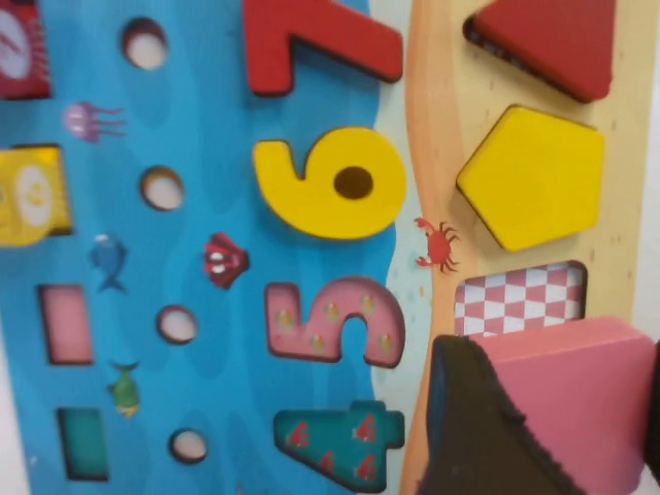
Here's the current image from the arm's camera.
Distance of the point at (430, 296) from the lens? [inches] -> approx. 6.8 in
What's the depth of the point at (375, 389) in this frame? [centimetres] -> approx. 18.1 cm
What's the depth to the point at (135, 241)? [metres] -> approx. 0.176 m
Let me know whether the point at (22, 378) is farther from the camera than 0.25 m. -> no
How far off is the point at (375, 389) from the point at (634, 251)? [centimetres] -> approx. 7.9 cm
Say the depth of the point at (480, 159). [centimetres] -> approx. 15.6 cm
